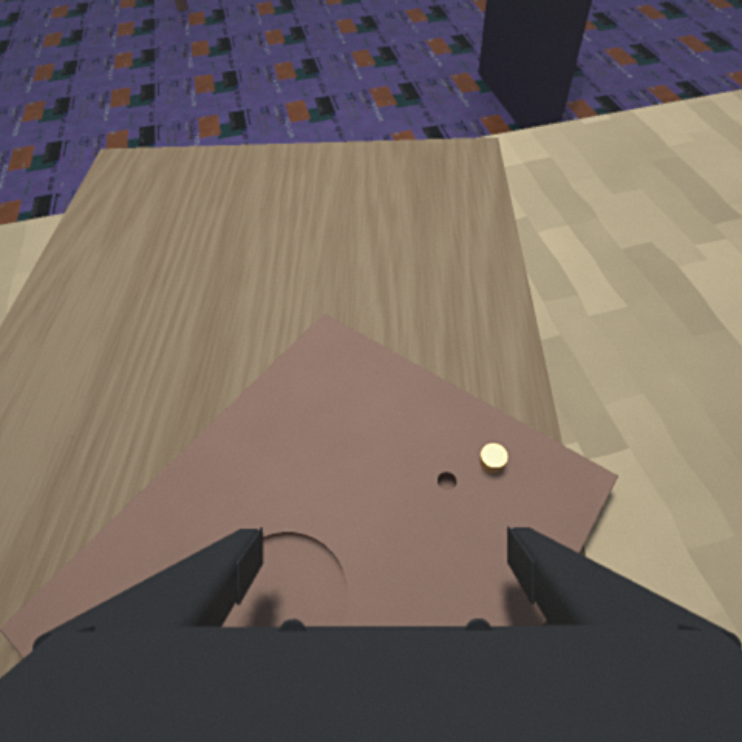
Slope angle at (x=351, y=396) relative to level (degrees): 0 degrees
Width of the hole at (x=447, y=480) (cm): 0.8 cm
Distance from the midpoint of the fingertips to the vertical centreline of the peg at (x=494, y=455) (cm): 6.0 cm
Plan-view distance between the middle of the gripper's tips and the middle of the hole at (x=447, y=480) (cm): 4.1 cm
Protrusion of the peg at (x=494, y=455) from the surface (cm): 0.6 cm
